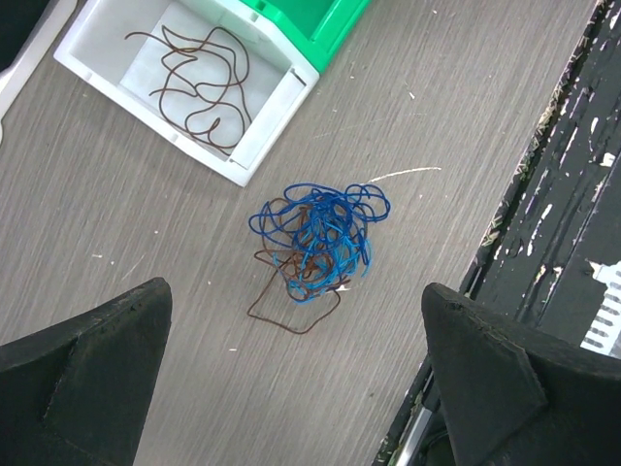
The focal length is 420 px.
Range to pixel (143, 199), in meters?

Roughly 0.411m.

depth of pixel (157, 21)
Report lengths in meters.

Roughly 0.400m.

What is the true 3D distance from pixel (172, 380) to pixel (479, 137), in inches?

Roughly 14.8in.

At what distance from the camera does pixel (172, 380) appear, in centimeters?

Roughly 41.3cm.

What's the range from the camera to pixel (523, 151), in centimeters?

Roughly 38.2cm.

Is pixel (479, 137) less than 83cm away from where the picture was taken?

Yes.

